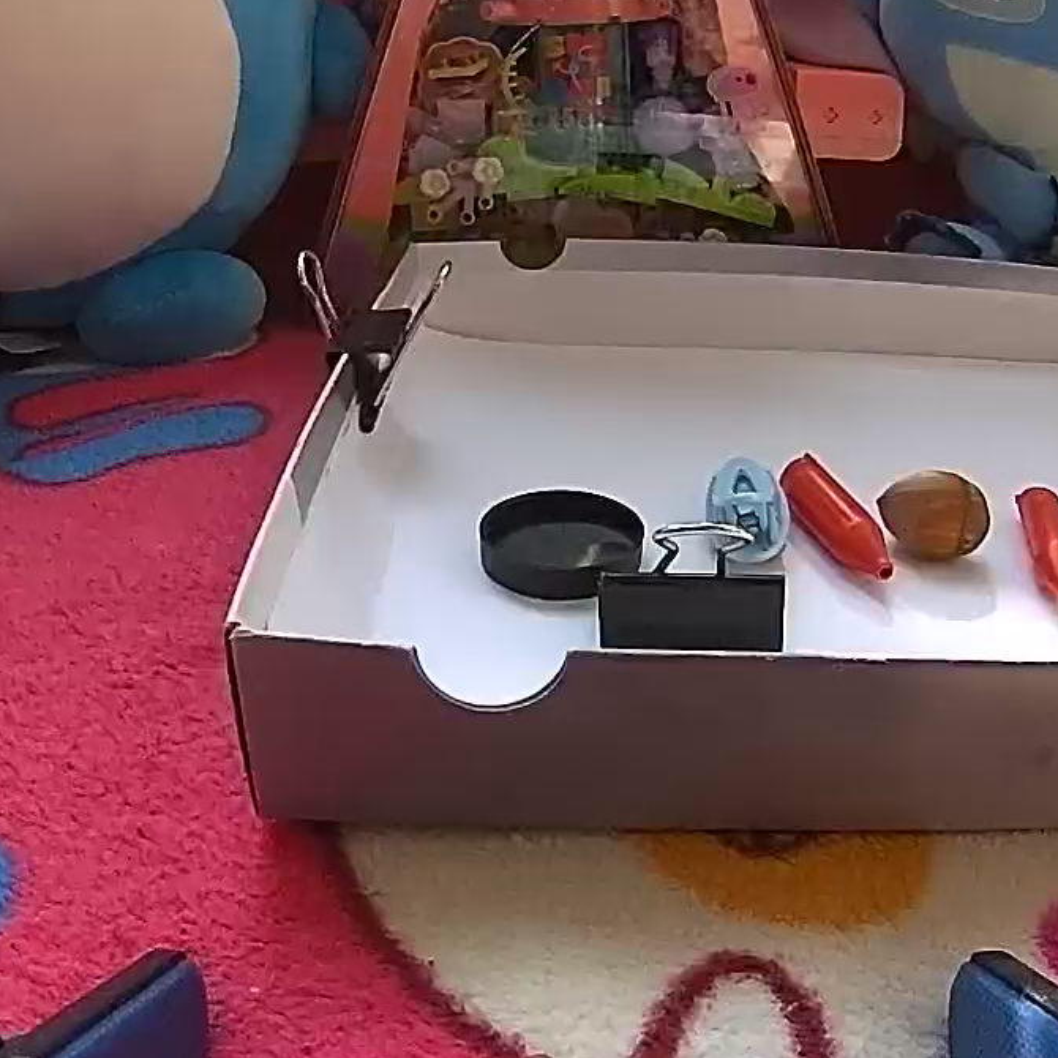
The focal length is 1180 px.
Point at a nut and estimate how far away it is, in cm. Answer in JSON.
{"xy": [934, 512], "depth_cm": 24.2}
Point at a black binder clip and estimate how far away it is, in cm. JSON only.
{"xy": [690, 610], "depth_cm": 20.9}
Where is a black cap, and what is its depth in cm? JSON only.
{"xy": [558, 542], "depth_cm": 24.9}
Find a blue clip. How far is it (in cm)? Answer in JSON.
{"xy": [746, 502], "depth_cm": 24.3}
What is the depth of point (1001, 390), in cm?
33.9
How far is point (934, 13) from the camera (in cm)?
34.7
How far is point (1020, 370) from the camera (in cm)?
35.5
